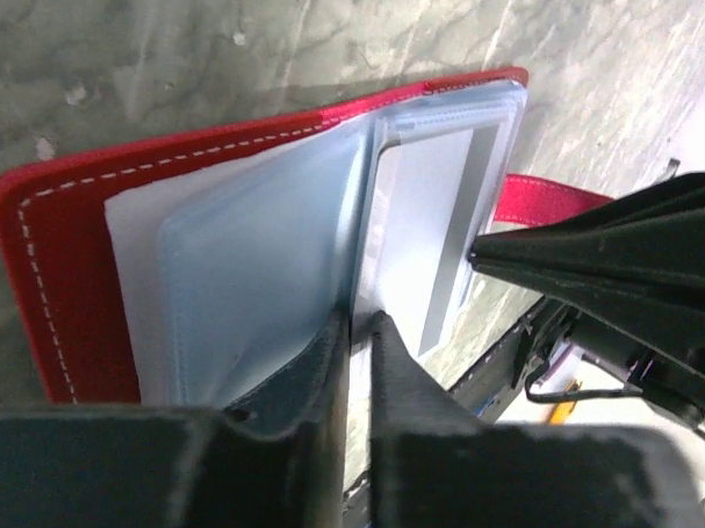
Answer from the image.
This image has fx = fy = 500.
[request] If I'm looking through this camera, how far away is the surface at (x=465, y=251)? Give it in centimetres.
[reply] about 16.6cm
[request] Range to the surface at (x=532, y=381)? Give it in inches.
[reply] about 17.6in
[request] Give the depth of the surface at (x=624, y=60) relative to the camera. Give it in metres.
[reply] about 0.250m
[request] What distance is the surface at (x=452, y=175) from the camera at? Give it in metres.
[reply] about 0.141m
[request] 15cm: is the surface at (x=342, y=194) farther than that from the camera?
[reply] no
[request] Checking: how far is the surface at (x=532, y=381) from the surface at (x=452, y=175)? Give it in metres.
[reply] about 0.360m
